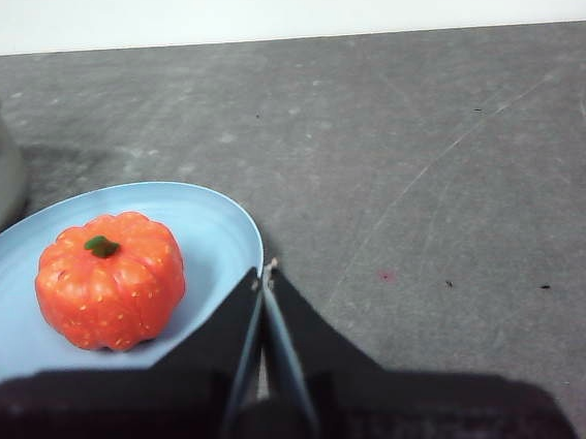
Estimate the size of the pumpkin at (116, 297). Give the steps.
Actual size ~ 7.6 cm
Edges: (88, 222), (135, 345)
Apparent size = sqrt((135 - 88)**2 + (345 - 222)**2) = 132 px
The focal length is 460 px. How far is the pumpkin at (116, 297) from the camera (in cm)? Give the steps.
Depth = focal length * actual size / apparent size = 460 * 7.6 / 132 = 26.5 cm
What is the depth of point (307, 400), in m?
0.073
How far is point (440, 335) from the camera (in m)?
0.253
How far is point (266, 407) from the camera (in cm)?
7.3
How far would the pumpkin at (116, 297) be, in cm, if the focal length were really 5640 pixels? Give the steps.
Depth = focal length * actual size / apparent size = 5640 * 7.6 / 132 = 324.7 cm
